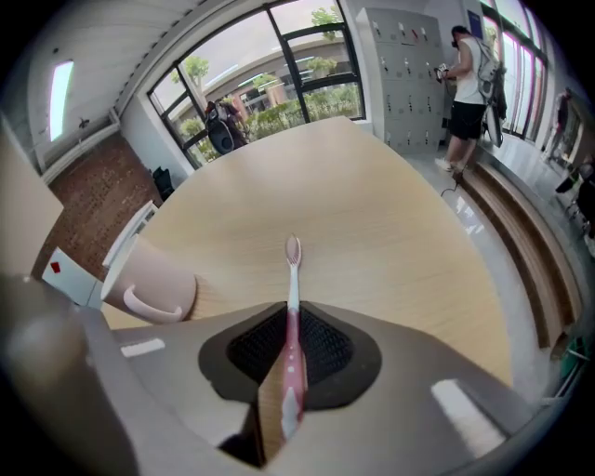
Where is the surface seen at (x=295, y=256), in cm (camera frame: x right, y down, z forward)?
(-0.1, 2.2, 13.1)

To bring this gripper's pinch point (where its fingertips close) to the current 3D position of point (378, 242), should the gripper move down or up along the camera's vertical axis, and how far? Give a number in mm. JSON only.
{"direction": "up", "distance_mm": 45}

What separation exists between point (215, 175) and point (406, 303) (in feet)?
1.970

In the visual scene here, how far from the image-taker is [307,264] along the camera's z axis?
0.122 m

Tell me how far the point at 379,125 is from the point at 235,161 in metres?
1.864

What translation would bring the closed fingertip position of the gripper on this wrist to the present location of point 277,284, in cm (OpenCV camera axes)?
(-0.9, -0.8, 1.1)

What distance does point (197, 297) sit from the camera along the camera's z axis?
0.133 meters

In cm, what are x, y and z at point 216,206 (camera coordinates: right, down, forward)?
(-16.6, -5.5, 26.6)

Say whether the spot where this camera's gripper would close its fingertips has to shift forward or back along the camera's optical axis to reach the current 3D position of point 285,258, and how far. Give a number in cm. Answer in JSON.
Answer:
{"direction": "forward", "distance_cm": 2.8}

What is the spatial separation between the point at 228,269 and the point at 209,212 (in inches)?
6.85

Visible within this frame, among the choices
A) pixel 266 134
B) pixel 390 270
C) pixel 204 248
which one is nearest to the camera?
pixel 390 270

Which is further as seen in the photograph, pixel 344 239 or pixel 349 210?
pixel 349 210

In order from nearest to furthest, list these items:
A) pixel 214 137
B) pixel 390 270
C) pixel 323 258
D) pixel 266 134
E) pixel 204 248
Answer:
pixel 390 270, pixel 323 258, pixel 204 248, pixel 214 137, pixel 266 134

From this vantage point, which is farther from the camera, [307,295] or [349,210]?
[349,210]

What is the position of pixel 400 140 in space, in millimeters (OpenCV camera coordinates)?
(1282, -1136, 1300)

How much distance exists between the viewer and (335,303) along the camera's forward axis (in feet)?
0.307

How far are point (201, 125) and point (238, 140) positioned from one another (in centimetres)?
122.0

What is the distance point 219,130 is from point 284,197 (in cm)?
196.3

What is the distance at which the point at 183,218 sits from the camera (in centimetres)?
30.5

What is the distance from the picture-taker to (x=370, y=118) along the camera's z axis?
1528 mm

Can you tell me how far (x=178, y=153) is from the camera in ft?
6.875

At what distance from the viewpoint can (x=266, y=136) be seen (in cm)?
208.3

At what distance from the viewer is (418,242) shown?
9.8 centimetres

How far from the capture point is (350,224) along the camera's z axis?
13.4 centimetres

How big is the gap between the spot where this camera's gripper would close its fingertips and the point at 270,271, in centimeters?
3.2

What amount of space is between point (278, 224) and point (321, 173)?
0.117 metres

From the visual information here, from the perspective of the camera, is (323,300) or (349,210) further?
(349,210)
